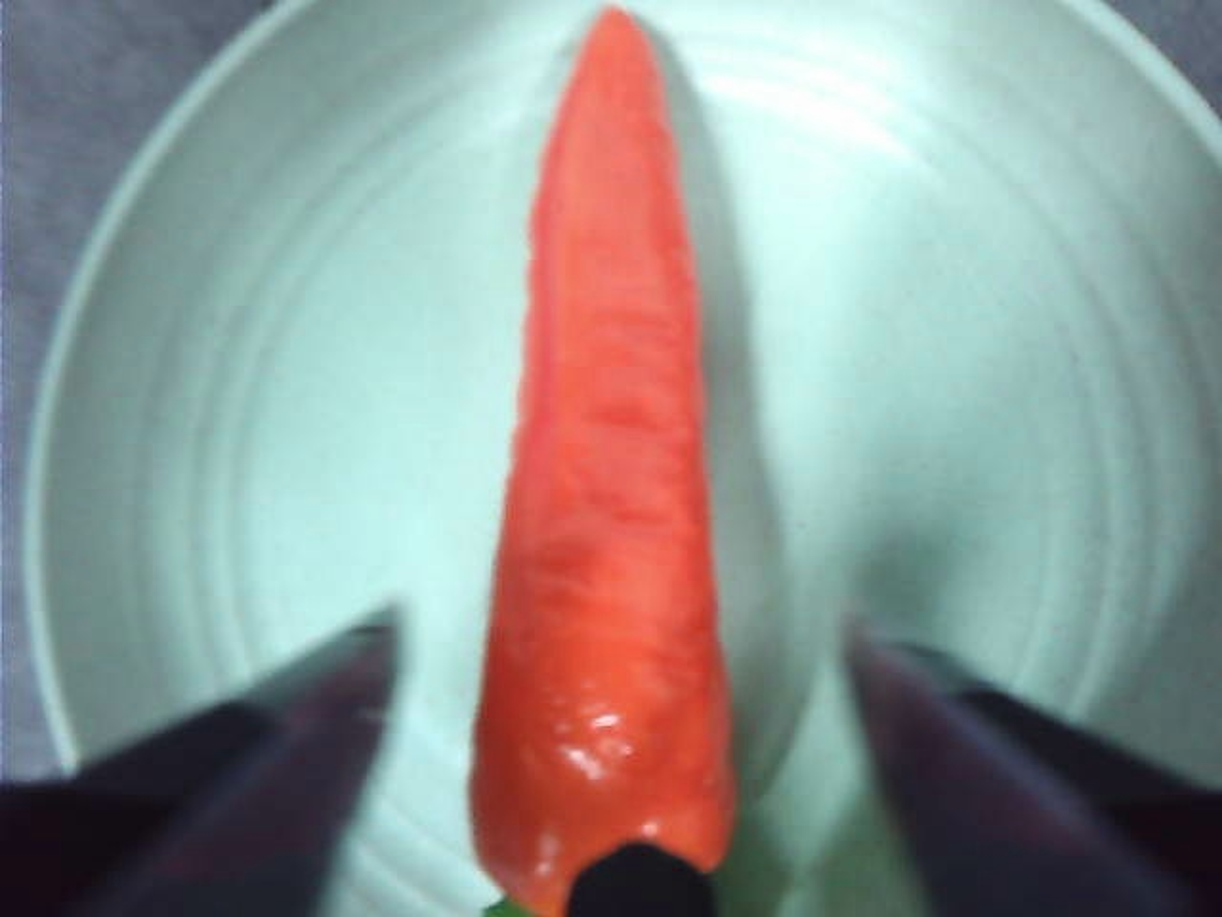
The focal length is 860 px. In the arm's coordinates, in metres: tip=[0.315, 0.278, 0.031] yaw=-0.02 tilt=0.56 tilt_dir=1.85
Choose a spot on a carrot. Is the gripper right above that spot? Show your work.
Carrot: pixel (611, 535)
Going straight down, the gripper lands at: (625, 622)
Offset right in the image ≈ 0.001 m
Offset up in the image ≈ 0.012 m
Image right, in the arm's axes = (cos(yaw), sin(yaw)) = (cos(-0.02), sin(-0.02)) = (1.000, -0.020)
Image up, in the arm's axes = (-sin(yaw), cos(yaw)) = (0.020, 1.000)
Move = offset right × image right + offset up × image up = 0.001 × (1.000, -0.020) + 0.012 × (0.020, 1.000) = (0.001, 0.012) m
Goal = tip + move = (0.315, 0.278) + (0.001, 0.012) = (0.316, 0.290) m
Length of the move = √(0.001² + 0.012²) = 0.012 m
Lined up (within 0.02 m)? 0.012 < 0.02, so yes
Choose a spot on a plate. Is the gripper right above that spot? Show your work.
Plate: pixel (957, 287)
Going straight down, the gripper lands at: (625, 622)
Offset right in the image ≈ 0.053 m
Offset up in the image ≈ 0.056 m
Image right, in the arm's axes = (cos(yaw), sin(yaw)) = (cos(-0.02), sin(-0.02)) = (1.000, -0.020)
Image up, in the arm's axes = (-sin(yaw), cos(yaw)) = (0.020, 1.000)
Move = offset right × image right + offset up × image up = 0.053 × (1.000, -0.020) + 0.056 × (0.020, 1.000) = (0.054, 0.055) m
Goal = tip + move = (0.315, 0.278) + (0.054, 0.055) = (0.369, 0.333) m
Length of the move = √(0.054² + 0.055²) = 0.077 m
Lined up (within 0.02 m)? 0.077 ≥ 0.02, so no
